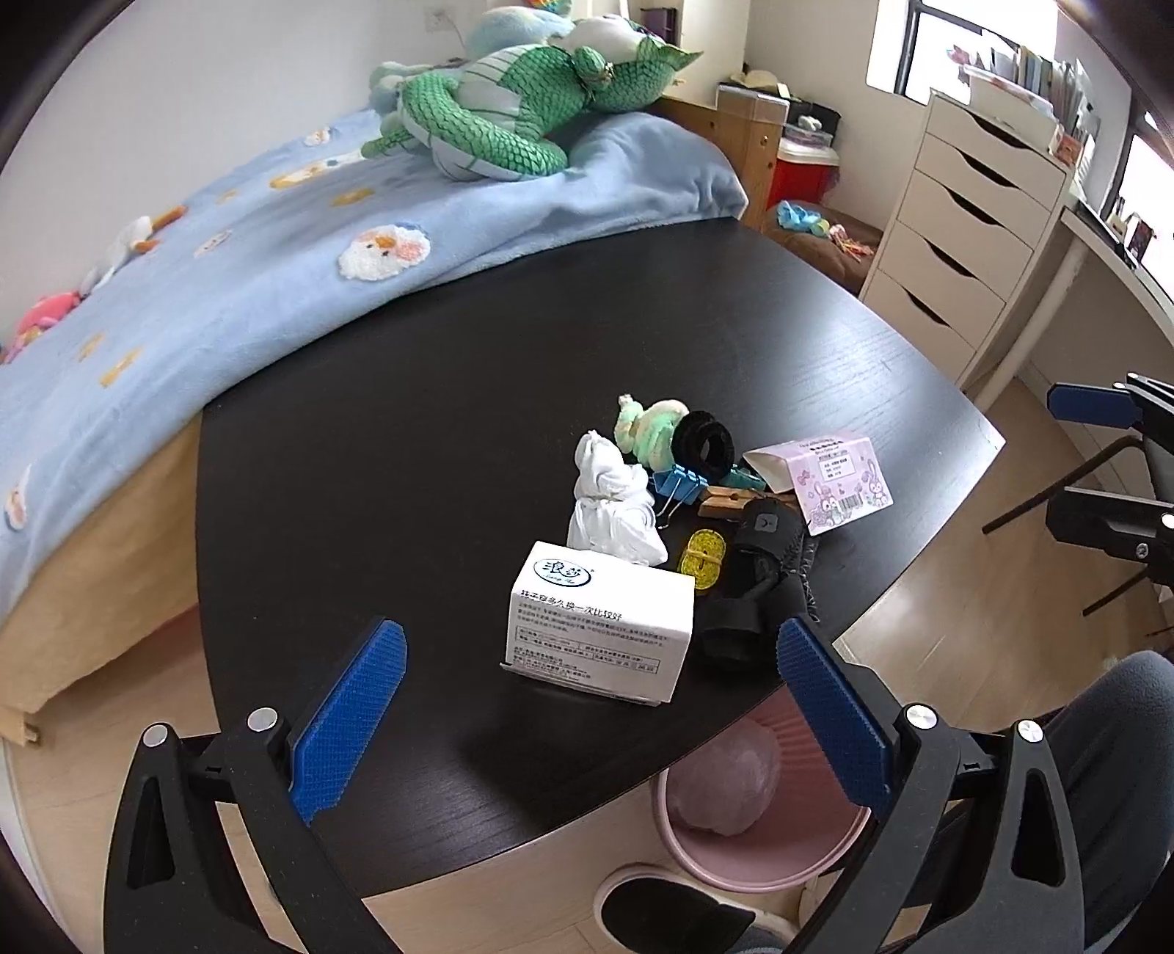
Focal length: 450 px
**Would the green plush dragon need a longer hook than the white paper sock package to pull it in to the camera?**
yes

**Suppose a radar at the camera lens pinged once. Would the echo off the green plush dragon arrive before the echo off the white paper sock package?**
no

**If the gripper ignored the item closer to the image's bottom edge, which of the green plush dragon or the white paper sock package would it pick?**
the green plush dragon

